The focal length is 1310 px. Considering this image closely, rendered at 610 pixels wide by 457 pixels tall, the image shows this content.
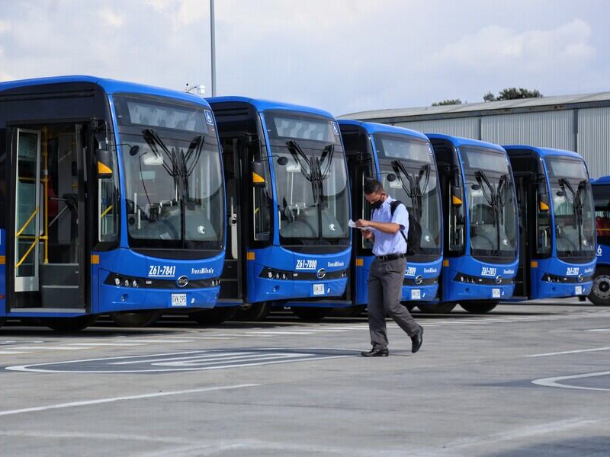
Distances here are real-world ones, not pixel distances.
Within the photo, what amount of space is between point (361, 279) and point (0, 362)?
1070cm

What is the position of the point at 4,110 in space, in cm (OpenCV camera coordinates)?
(-424, -166, 1848)

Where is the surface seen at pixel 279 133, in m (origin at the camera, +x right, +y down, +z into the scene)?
(-0.41, -1.52, 20.92)

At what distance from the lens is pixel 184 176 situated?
18477 millimetres

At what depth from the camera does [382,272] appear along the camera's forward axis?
13.7 m

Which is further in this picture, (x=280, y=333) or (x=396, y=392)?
(x=280, y=333)

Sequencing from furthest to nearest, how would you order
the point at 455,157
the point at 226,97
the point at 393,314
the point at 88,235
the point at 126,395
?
the point at 455,157 → the point at 226,97 → the point at 88,235 → the point at 393,314 → the point at 126,395

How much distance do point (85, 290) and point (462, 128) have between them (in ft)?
141

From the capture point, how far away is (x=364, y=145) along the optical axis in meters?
23.4

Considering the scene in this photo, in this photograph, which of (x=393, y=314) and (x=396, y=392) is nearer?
(x=396, y=392)

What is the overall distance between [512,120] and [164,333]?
40.1m

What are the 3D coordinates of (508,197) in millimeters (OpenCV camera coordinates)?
(4175, -634, 26926)

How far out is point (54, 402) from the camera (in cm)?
941

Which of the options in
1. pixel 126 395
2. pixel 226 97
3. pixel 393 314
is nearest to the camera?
pixel 126 395

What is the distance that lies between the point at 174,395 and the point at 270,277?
10763 millimetres

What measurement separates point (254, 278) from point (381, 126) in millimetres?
4902

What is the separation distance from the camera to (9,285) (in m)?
18.2

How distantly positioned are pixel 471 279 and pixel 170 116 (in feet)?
29.8

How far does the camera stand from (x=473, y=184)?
2611 cm

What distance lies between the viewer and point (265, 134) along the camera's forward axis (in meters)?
20.7

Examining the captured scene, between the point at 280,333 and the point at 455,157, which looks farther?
the point at 455,157

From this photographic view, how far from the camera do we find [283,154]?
68.7 feet

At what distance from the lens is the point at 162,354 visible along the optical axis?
1436 centimetres
